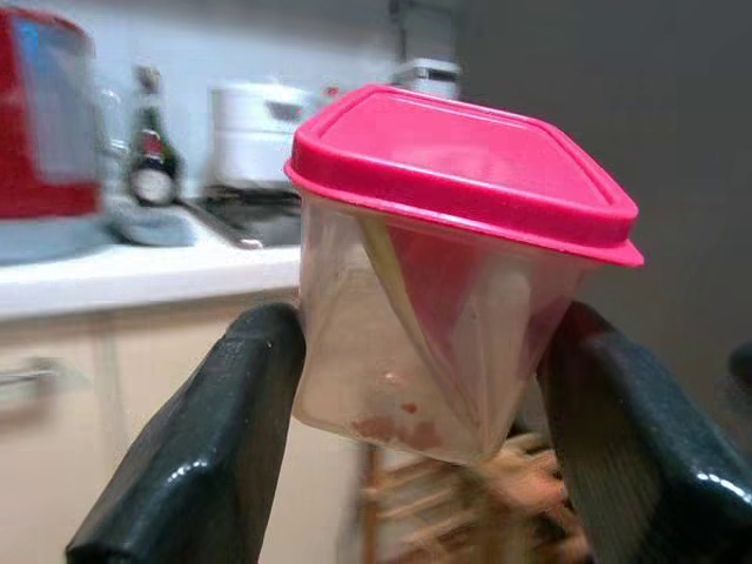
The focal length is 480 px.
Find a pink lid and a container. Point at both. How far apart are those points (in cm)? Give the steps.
Pink lid: pixel (497, 190), depth ≈ 7.1 cm
Container: pixel (458, 220), depth ≈ 7.2 cm
Difference across the image ≈ 0.7 cm
Depth difference = 7.2 - 7.1 = 0.1 cm
Total distance = √(difference across the image² + depth difference²) = √(0.7² + 0.1²) = 0.7 cm
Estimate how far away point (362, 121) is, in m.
0.093
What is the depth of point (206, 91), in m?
0.901
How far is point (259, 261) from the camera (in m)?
0.517
